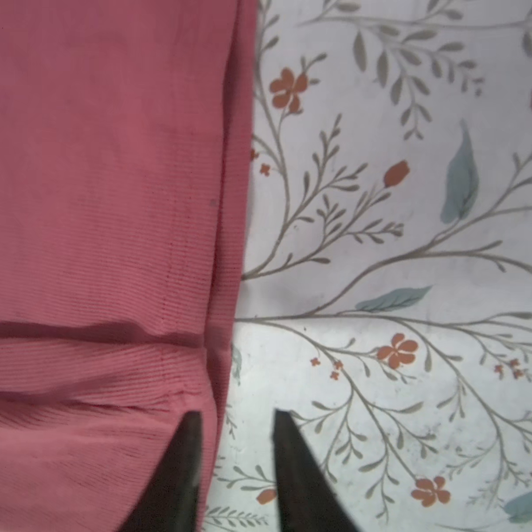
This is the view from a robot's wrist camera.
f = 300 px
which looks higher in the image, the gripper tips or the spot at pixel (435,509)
In the image, the gripper tips appear higher than the spot at pixel (435,509).
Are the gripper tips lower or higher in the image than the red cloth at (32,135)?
The gripper tips are lower in the image.
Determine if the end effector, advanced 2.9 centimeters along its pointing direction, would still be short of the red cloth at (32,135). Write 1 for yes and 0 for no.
1
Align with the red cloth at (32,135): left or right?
Hmm, left.
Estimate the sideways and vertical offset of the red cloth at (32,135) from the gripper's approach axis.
The gripper should go 7.4 centimeters to the left and 7.6 centimeters up.
